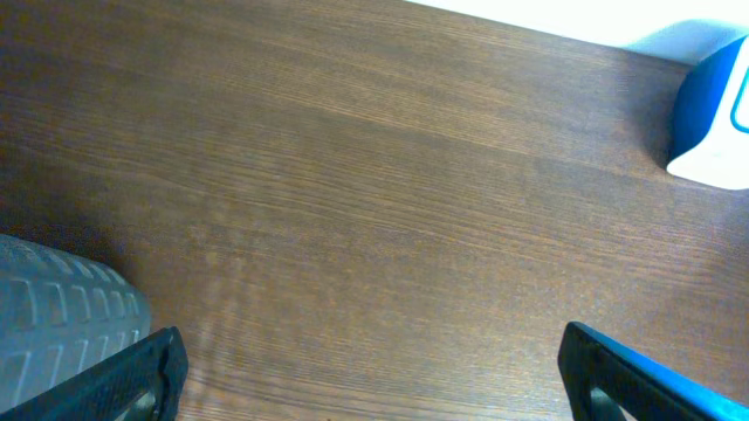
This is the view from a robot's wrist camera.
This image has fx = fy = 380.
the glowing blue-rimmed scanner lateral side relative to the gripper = right
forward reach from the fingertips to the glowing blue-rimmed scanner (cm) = 28.5
